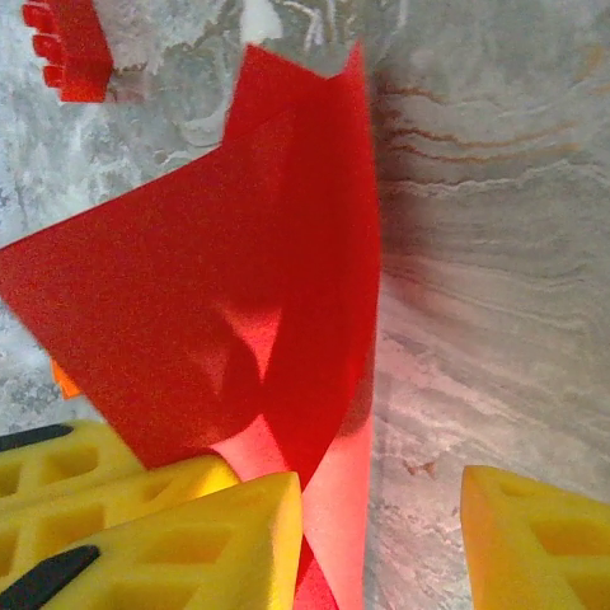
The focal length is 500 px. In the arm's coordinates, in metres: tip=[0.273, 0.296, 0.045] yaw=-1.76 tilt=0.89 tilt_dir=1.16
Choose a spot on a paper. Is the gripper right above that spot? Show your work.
Paper: at (206, 301)
Going straight down, the gripper lands at: (476, 441)
Offset right in the picture: about -0.028 m
Offset up in the picture: about 0.035 m
Picture right, in the arm's axes = (cos(yaw), sin(yaw)) = (cos(-1.76), sin(-1.76)) = (-0.188, -0.982)
Picture up, in the arm's axes = (-sin(yaw), cos(yaw)) = (0.982, -0.188)
Move = offset right * picture right + offset up * picture up = -0.028 * (-0.188, -0.982) + 0.035 * (0.982, -0.188) = (0.040, 0.021) m
New position = tip + move = (0.273, 0.296) + (0.040, 0.021) = (0.313, 0.317) m
Length of the move = sqrt(0.040^2 + 0.021^2) = 0.045 m
Lined up (within 0.02 m)? 0.045 >= 0.02, so no
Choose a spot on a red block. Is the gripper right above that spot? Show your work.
Red block: at (71, 41)
Going straight down, the gripper lands at: (476, 441)
Offset right in the picture: about -0.205 m
Offset up in the picture: about 0.115 m
Picture right, in the arm's axes = (cos(yaw), sin(yaw)) = (cos(-1.76), sin(-1.76)) = (-0.188, -0.982)
Picture up, in the arm's axes = (-sin(yaw), cos(yaw)) = (0.982, -0.188)
Move = offset right * picture right + offset up * picture up = -0.205 * (-0.188, -0.982) + 0.115 * (0.982, -0.188) = (0.151, 0.180) m
New position = tip + move = (0.273, 0.296) + (0.151, 0.180) = (0.424, 0.476) m
Length of the move = sqrt(0.151^2 + 0.180^2) = 0.235 m
Lined up (within 0.02 m)? 0.235 >= 0.02, so no
